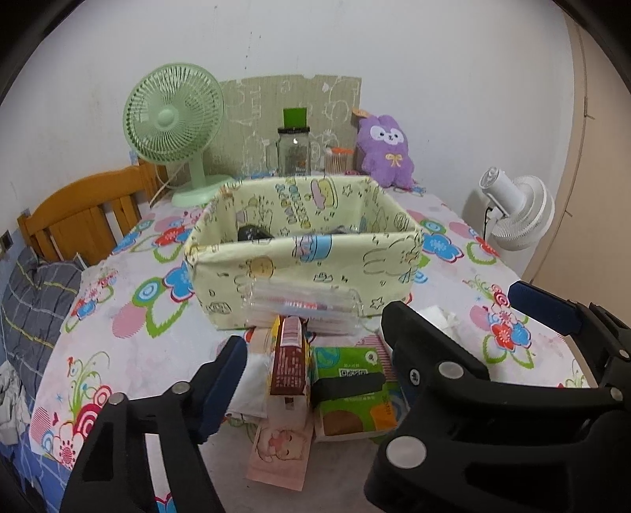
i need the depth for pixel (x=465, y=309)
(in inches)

Estimated at 9.8 inches.

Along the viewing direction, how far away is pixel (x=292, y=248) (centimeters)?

It's about 17.2 centimeters away.

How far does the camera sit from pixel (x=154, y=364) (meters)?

Roughly 0.191 meters from the viewpoint.

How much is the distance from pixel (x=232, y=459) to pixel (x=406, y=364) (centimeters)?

About 15.9 centimeters apart.

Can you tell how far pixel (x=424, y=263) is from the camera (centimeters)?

It's roughly 31.7 centimeters from the lens.

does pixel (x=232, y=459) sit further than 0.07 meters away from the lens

Yes.

